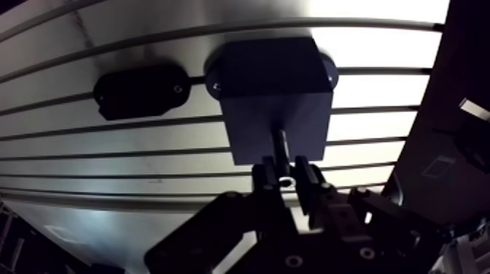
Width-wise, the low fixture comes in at 46 mm.
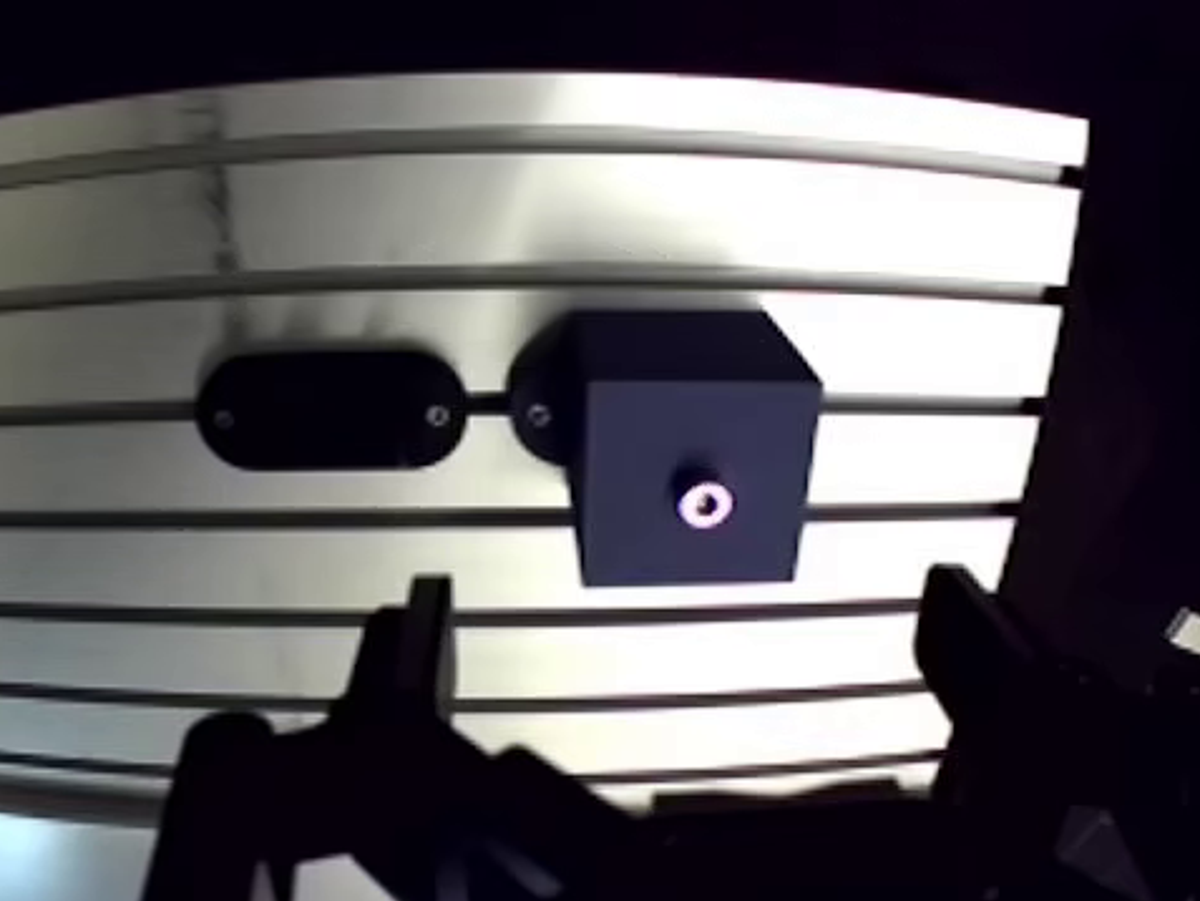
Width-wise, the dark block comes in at 75 mm.
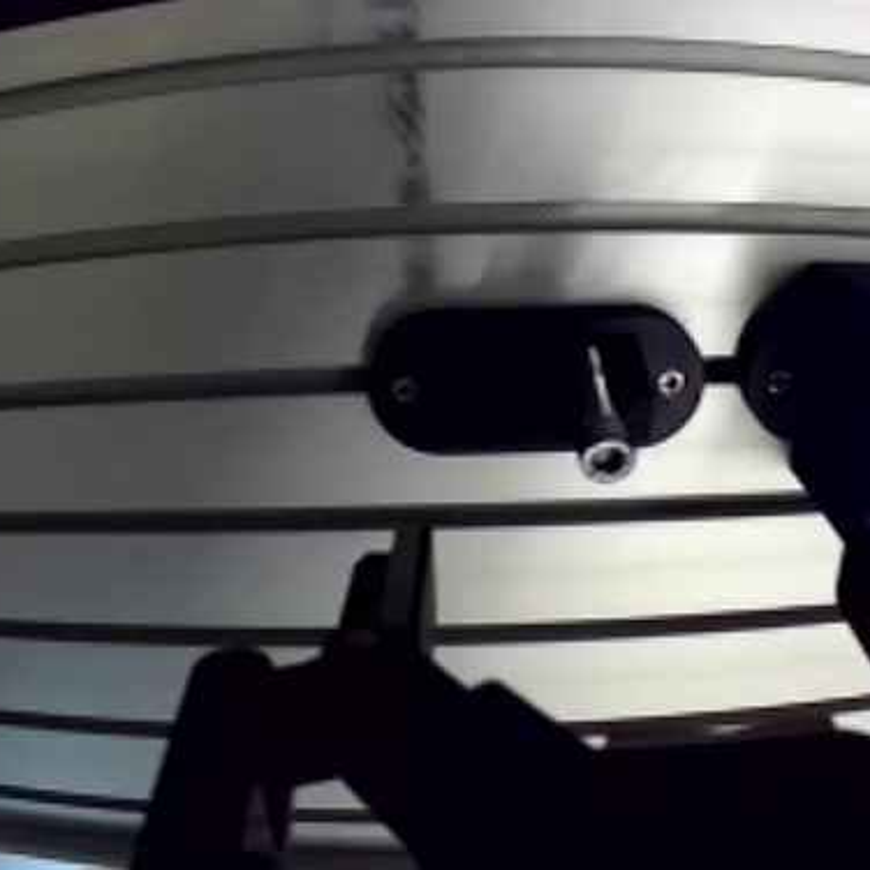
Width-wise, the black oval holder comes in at 45 mm.
